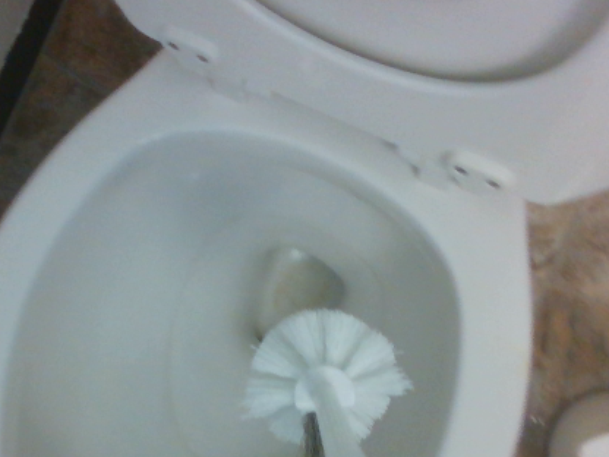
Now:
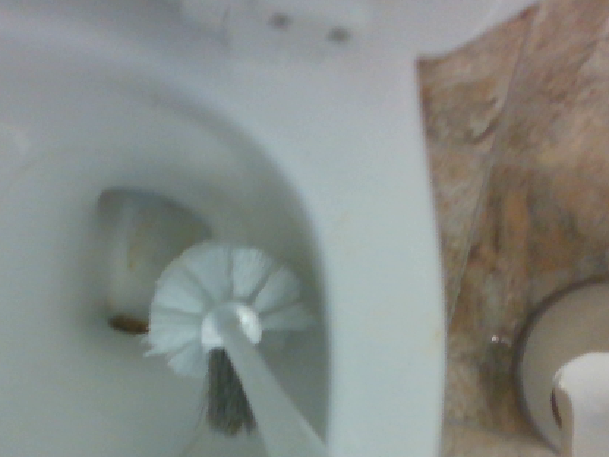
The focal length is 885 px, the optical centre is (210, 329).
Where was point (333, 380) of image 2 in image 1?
[453, 382]
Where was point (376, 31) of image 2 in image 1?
[516, 184]
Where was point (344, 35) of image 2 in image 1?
[497, 183]
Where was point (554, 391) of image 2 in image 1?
out of view
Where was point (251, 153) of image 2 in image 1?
[416, 241]
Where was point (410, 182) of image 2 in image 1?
[516, 272]
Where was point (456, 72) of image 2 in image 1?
[527, 218]
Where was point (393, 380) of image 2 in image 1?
[490, 387]
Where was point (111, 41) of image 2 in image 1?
[345, 163]
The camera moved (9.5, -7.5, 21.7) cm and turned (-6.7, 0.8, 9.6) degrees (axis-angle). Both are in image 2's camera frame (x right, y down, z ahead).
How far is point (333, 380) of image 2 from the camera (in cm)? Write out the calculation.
Same point in image 1: (453, 382)
Lens distortion: small
With the camera's turn undone = (453, 382) rotated by (6.7, -0.8, -9.6) degrees = (437, 239)
Parallax in y = 239 − 380 = -141 px
Pixels from centre = 239 − 329 = -90 px
Depth = (focal length × move down − pixels from centre × move ahead) / parallax = (885 × (-7.5) − (-90) × 21.7) / (-141) = (-6637.5 − (-1953)) / (-141) = -4684.5 / (-141) = 33.2 cm
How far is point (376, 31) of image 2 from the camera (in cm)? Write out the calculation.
Same point in image 1: (516, 184)
Lens distortion: small
With the camera's turn undone = (516, 184) rotated by (6.7, -0.8, -9.6) degrees = (473, 27)
Parallax in x = 473 − 376 = 97 px
Pixels from centre = 473 − 210 = 263 px
Depth = (focal length × move right − pixels from centre × move ahead) / parallax = (885 × 9.5 − 263 × 21.7) / 97 = (8407.5 − 5707.1) / 97 = 2700.4 / 97 = 27.8 cm
